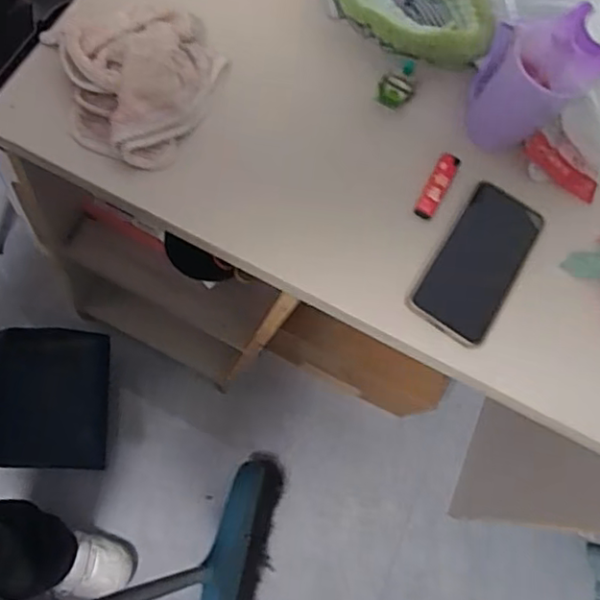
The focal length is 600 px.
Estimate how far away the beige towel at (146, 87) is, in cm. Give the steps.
Edges: (61, 62), (228, 62)
Physical span across the view ≈ 16.4 cm
Span in pixels = 228 − 61 = 167 px
Distance from the camera = focal length × physical span / span in pixels = 600 × 16.4 / 167 = 58.9 cm
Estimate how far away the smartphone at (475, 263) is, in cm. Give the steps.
Edges: (518, 199), (439, 328)
Physical span across the view ≈ 14.3 cm
Span in pixels = √((518 − 439)² + (328 − 199)²) = 151 px
Distance from the camera = focal length × physical span / span in pixels = 600 × 14.3 / 151 = 56.8 cm
